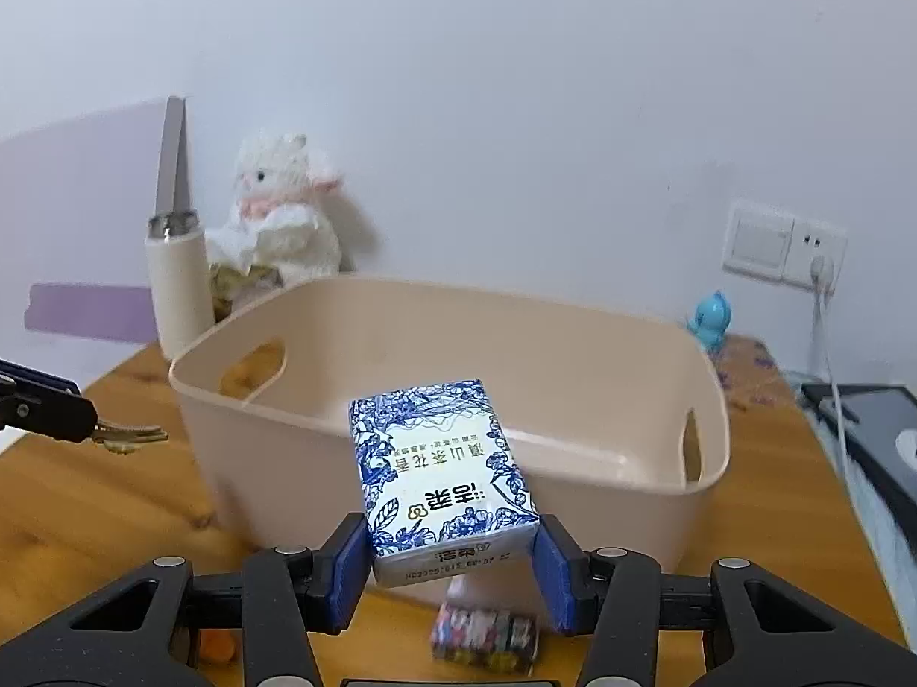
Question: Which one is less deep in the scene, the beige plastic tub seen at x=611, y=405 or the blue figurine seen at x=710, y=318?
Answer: the beige plastic tub

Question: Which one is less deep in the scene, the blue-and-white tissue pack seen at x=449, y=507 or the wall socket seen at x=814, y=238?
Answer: the blue-and-white tissue pack

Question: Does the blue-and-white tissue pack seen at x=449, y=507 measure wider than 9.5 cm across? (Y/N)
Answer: N

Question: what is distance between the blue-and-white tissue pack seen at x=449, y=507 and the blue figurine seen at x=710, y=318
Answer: 570 mm

